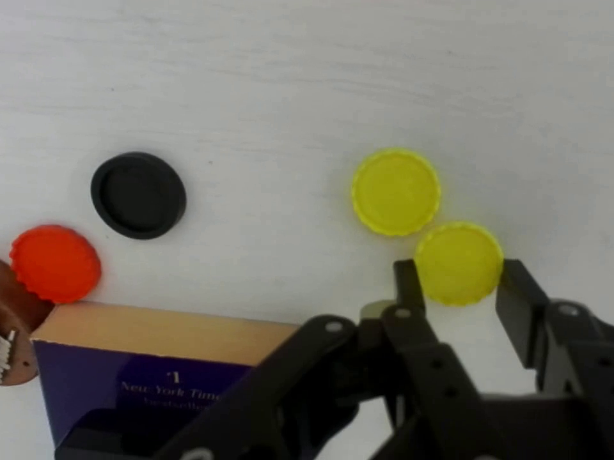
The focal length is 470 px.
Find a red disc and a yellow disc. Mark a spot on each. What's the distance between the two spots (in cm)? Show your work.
Red disc: pixel (56, 264), depth ≈ 18.1 cm
Yellow disc: pixel (458, 281), depth ≈ 16.8 cm
Difference in the image plane ≈ 15.3 cm
Depth difference = 18.1 - 16.8 = 1.3 cm
Distance = √(difference in the image plane² + depth difference²) = √(15.3² + 1.3²) = 15.4 cm
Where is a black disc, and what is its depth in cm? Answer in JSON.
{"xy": [138, 195], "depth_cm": 16.9}
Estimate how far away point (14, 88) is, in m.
0.161
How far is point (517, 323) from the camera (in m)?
0.146
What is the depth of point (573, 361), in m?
0.098
